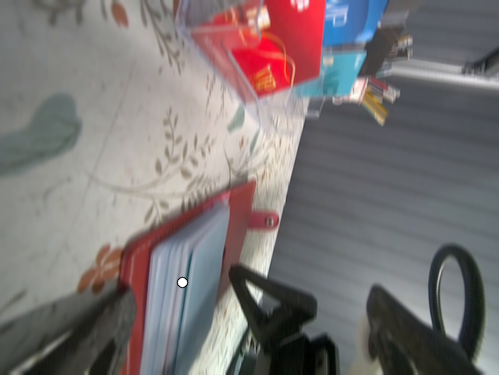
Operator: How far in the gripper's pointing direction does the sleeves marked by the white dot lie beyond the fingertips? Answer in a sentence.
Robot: The sleeves marked by the white dot is 1.3cm ahead.
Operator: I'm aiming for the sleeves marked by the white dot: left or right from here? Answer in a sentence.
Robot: Pretty sure it's left.
